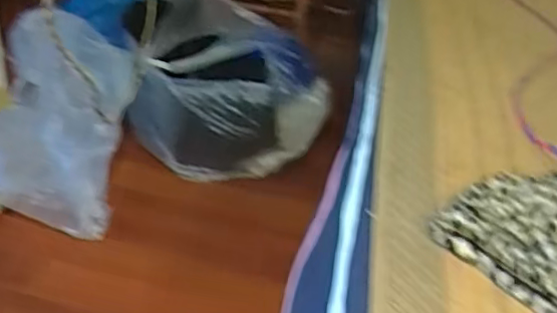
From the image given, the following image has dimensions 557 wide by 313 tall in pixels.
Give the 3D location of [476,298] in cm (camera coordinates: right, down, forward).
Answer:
(14.8, 10.7, 46.3)

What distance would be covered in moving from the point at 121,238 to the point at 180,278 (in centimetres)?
12.4

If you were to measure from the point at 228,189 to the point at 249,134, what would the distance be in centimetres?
11.8

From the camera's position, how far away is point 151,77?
107.3 centimetres

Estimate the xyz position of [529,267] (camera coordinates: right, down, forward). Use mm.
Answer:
(185, 82, 456)

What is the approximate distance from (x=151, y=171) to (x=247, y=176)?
0.590 ft

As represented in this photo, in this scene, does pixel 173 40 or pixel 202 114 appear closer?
pixel 202 114

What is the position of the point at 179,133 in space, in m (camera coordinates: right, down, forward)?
(-0.183, -0.041, 1.118)

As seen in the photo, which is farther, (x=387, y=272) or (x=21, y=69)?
(x=21, y=69)

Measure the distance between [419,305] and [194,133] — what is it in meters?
0.729

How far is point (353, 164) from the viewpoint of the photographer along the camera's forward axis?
0.587 meters

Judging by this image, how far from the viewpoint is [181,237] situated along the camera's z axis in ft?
3.515

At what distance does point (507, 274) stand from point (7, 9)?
148.9 centimetres

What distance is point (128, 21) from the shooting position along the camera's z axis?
1.110m

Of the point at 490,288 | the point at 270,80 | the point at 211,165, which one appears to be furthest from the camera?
the point at 211,165

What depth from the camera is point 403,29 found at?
86.3 centimetres

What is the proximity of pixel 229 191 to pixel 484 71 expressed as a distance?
55.1 centimetres

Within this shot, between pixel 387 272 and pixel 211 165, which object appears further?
pixel 211 165

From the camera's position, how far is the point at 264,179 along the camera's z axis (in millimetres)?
1155

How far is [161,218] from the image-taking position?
3.572 feet

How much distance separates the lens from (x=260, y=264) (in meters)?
1.042

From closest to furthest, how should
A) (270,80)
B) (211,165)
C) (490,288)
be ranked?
(490,288)
(270,80)
(211,165)

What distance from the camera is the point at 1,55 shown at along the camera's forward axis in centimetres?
119.5
